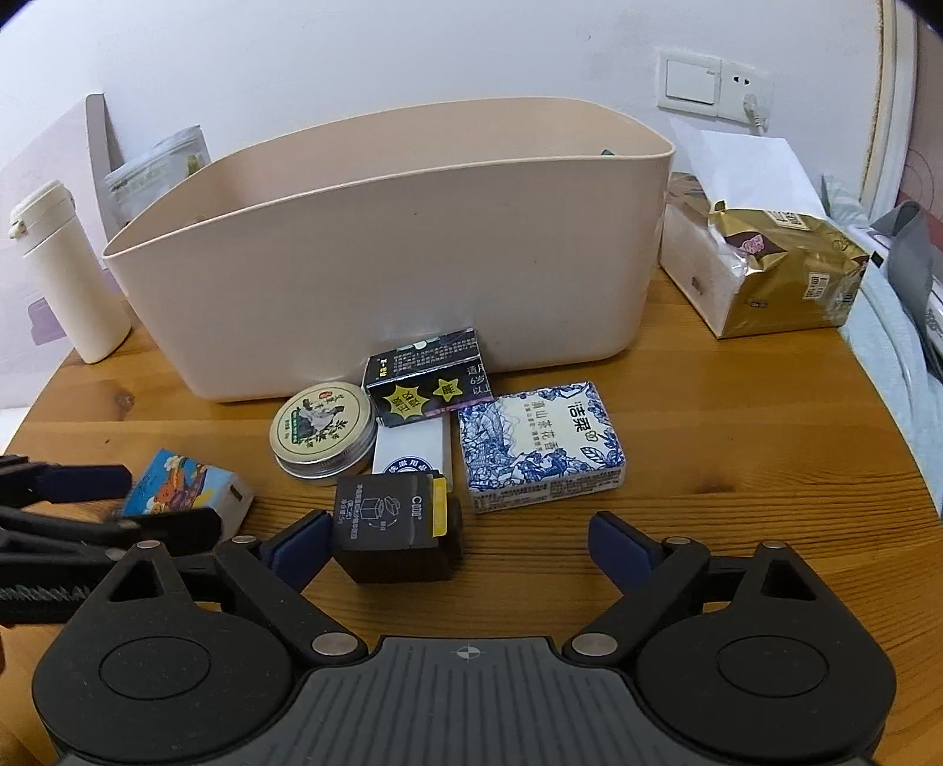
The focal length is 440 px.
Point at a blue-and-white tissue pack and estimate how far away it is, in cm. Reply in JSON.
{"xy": [540, 447], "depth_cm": 17.0}
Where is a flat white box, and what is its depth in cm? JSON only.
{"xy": [412, 451], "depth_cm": 18.4}
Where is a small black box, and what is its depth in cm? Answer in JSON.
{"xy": [388, 519], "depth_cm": 14.2}
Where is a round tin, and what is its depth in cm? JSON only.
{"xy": [323, 429], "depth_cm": 19.0}
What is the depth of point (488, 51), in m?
0.382
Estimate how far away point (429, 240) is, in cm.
15.6
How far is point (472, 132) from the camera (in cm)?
28.4
